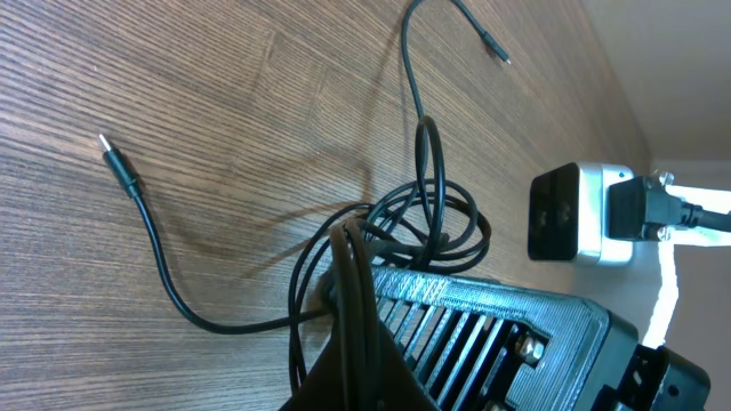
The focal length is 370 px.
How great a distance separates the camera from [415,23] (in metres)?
0.272

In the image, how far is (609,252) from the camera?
0.460 feet

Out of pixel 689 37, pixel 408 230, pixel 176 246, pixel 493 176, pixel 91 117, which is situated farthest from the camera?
pixel 689 37

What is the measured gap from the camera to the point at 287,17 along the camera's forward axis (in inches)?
7.96

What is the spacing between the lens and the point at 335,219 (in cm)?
23.8

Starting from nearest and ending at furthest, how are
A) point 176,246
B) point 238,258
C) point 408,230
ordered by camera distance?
point 176,246 < point 238,258 < point 408,230

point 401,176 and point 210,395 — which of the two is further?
point 401,176

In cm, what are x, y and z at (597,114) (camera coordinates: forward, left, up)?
(55.8, -35.2, 14.0)

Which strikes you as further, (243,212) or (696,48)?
(696,48)

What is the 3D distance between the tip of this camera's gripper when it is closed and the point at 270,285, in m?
0.128

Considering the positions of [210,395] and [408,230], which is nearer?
[210,395]

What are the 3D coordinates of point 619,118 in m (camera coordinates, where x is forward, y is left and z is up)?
(0.637, -0.440, 0.154)

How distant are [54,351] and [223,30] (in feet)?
0.520

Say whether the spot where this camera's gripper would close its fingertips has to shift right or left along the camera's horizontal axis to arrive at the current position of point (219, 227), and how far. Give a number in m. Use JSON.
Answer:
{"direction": "left", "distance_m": 0.074}

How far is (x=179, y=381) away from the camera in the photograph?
182 millimetres

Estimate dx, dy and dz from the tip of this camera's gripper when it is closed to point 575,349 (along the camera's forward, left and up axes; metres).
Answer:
(0.004, -0.057, -0.005)

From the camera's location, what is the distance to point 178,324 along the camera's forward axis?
179 millimetres

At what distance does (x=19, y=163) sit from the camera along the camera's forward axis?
0.136 m

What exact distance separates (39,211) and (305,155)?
0.404ft

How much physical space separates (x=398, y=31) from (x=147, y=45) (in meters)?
0.164

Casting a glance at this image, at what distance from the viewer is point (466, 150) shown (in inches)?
13.00

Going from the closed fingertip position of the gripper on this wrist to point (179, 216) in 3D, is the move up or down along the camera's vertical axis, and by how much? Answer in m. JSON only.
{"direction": "up", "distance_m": 0.029}

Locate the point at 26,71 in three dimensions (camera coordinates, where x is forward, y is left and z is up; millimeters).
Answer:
(135, 124, 50)

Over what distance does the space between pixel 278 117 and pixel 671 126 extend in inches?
32.43

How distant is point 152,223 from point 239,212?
1.62 inches

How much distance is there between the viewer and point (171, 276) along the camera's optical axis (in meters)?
0.175

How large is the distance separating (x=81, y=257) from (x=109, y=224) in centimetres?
1.6
